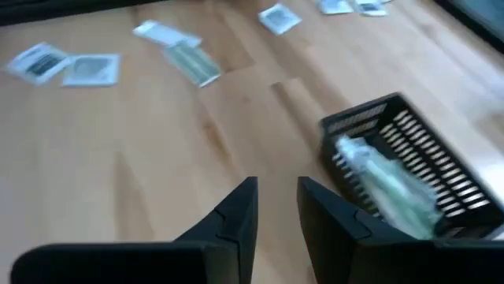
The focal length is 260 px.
Counting only the direction the gripper points, the square white packet at pixel [93, 68] is ahead of the jaw tips by 228 millimeters.
The lateral move that lines the hand up with the square white packet at pixel [93, 68] is 213 millimeters to the left.
